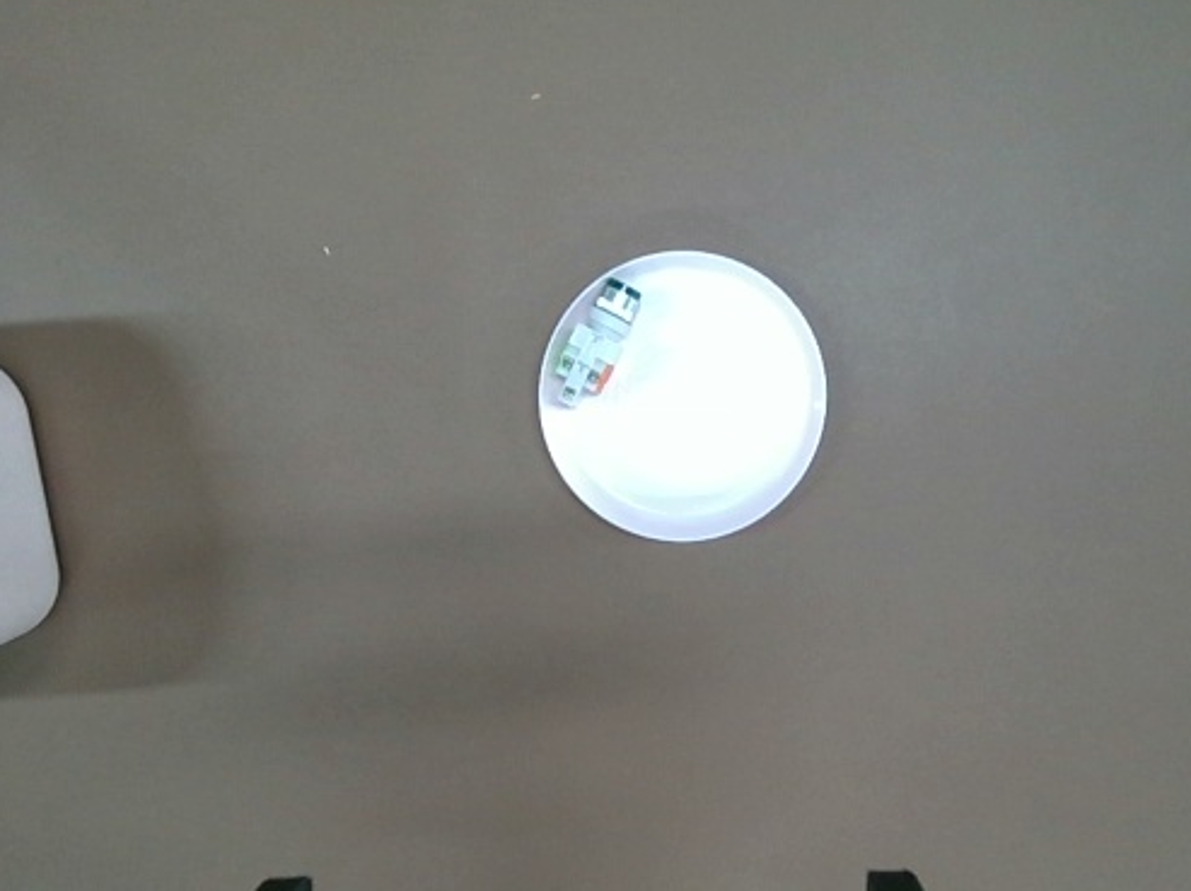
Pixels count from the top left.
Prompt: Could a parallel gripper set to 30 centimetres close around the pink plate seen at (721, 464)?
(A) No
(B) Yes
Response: (B)

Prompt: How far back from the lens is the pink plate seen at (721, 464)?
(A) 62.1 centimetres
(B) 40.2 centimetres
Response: (A)

